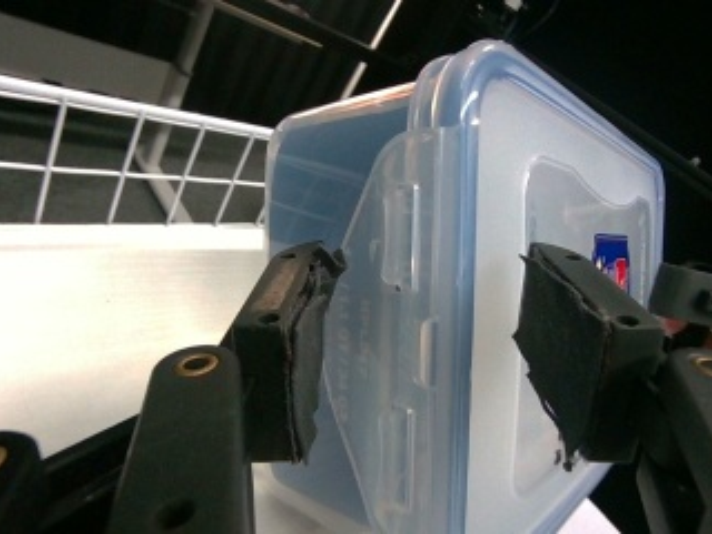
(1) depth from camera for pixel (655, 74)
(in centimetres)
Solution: 105.9
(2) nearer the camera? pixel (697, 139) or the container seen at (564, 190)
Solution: container seen at (564, 190)
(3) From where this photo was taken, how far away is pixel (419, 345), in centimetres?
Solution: 9.8
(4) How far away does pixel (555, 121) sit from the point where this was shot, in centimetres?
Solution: 14.6
